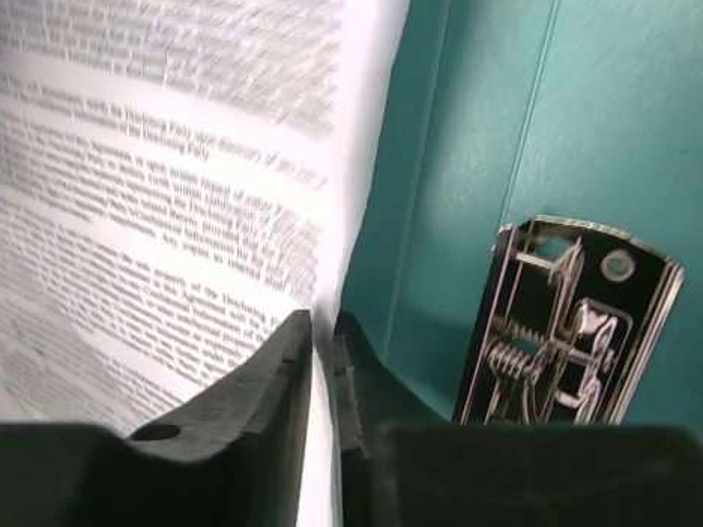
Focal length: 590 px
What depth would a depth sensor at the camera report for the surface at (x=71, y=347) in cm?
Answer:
approximately 22.7 centimeters
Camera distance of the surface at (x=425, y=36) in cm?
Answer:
approximately 12.0 centimeters
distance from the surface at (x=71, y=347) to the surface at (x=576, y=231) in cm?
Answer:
approximately 19.2 centimeters
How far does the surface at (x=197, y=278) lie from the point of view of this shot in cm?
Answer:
approximately 17.5 centimeters
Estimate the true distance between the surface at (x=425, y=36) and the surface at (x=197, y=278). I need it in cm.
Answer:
approximately 9.6 centimeters
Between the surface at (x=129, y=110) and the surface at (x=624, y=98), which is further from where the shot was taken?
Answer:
the surface at (x=129, y=110)
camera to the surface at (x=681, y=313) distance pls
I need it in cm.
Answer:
approximately 11.3 centimeters
